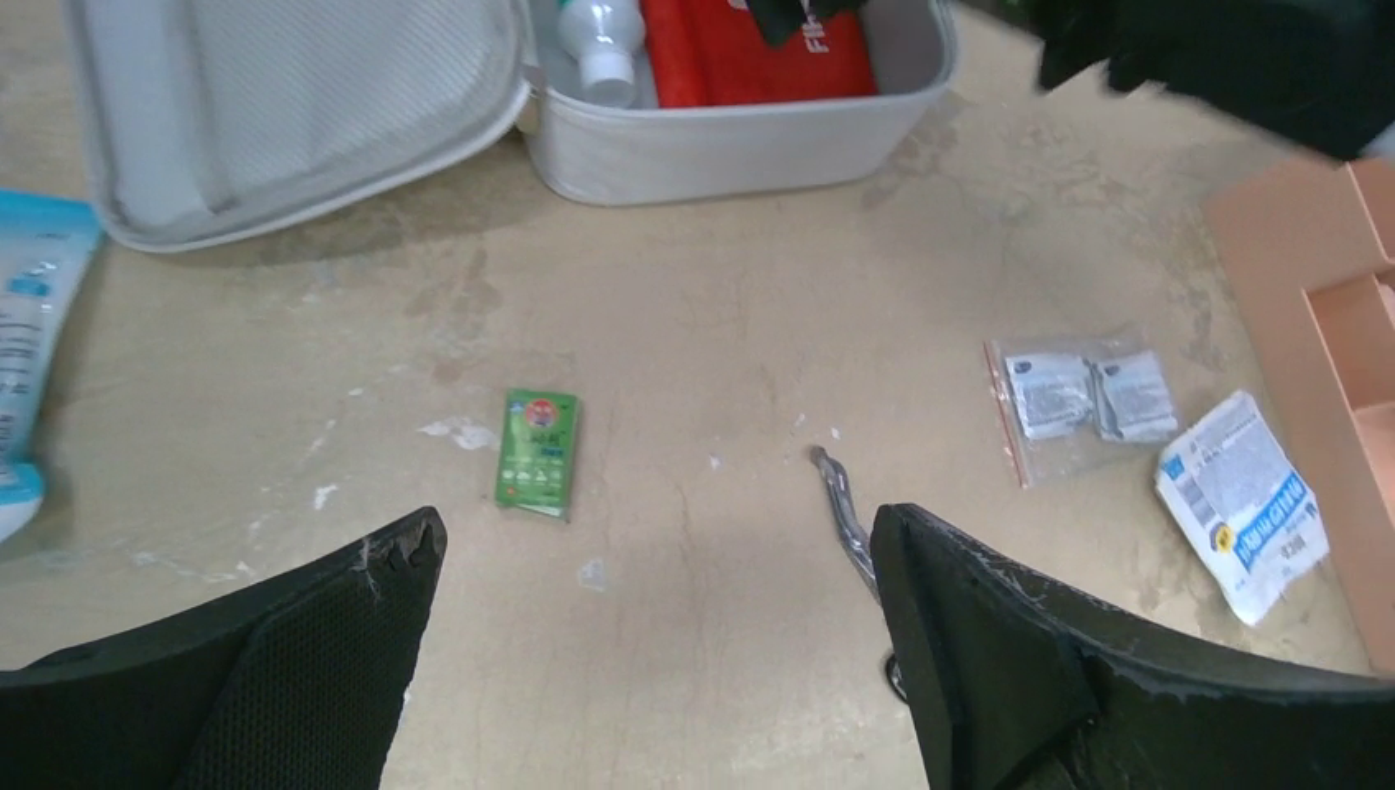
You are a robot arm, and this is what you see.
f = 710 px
Does the green sachet located at 530,484 fit in 5 centimetres of space side to side? (yes/no)

Yes.

Please determine how far apart the case located at 268,107 and the green sachet located at 530,484 are. In centimeters, please. A rough figure will do.

21 centimetres.

how long is the green sachet located at 530,484
In centimeters, please. A rough figure will do.

6 centimetres.

